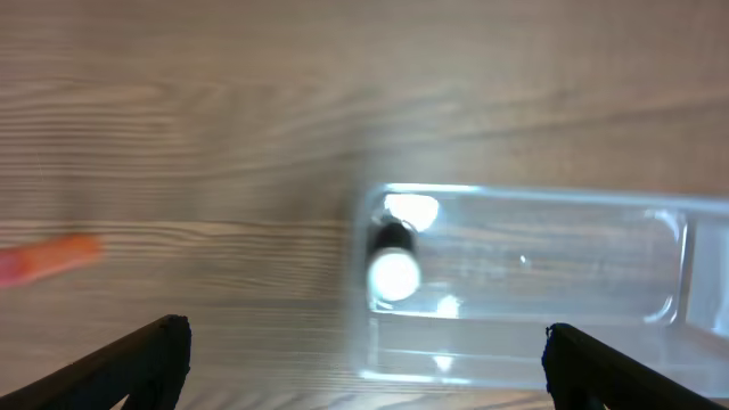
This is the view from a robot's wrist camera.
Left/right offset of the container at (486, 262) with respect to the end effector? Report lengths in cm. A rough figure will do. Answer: 11 cm to the right
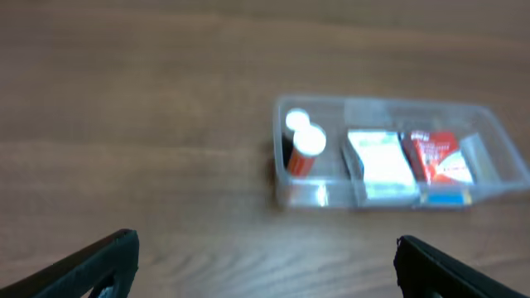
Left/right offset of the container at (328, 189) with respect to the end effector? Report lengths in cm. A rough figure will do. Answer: 7 cm to the right
